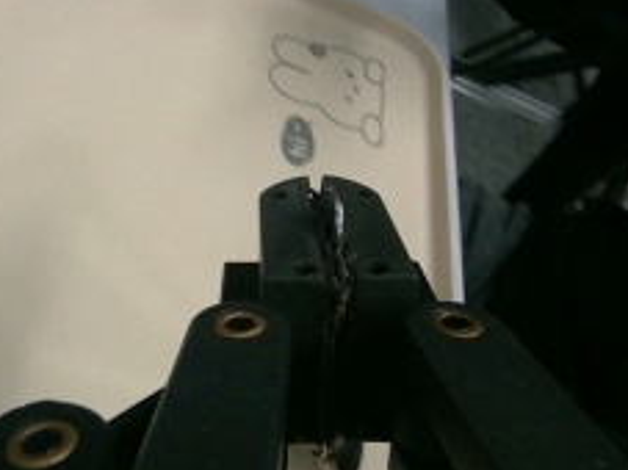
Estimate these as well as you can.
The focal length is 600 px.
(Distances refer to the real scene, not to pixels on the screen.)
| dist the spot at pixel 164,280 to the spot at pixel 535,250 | 26.9 centimetres. |
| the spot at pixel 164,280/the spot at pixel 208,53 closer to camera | The spot at pixel 164,280. |
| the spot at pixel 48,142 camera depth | 24.5 centimetres. |
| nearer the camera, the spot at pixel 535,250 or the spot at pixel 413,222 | The spot at pixel 413,222. |
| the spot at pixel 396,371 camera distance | 8.4 centimetres. |
